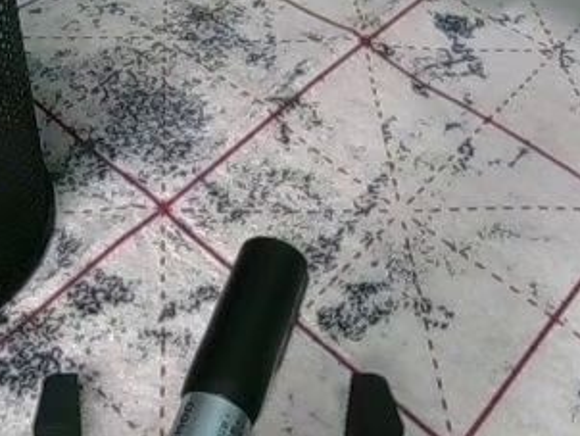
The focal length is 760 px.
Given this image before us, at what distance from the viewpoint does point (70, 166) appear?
0.724ft

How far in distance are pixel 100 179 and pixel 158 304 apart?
0.04 m

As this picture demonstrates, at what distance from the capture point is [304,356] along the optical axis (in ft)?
0.64

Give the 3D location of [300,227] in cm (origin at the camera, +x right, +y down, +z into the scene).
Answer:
(0.2, 0.3, 21.9)

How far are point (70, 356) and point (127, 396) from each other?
0.02 meters

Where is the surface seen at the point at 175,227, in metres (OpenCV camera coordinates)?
(-0.033, 0.003, 0.213)

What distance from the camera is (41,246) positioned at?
0.20 m

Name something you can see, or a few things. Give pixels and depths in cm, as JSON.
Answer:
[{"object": "marker", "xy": [221, 417], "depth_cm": 16.8}]

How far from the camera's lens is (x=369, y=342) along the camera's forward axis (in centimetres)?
20.1

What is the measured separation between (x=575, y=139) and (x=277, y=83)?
96mm

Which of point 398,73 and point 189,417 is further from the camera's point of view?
point 398,73

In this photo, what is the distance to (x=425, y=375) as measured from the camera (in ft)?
0.65

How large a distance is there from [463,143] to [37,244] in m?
0.14

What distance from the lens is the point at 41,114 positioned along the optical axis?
0.757 ft

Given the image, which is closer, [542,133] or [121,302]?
[121,302]

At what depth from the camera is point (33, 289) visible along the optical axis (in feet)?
0.64

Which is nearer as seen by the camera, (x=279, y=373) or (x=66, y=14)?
(x=279, y=373)

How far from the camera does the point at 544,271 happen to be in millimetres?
222
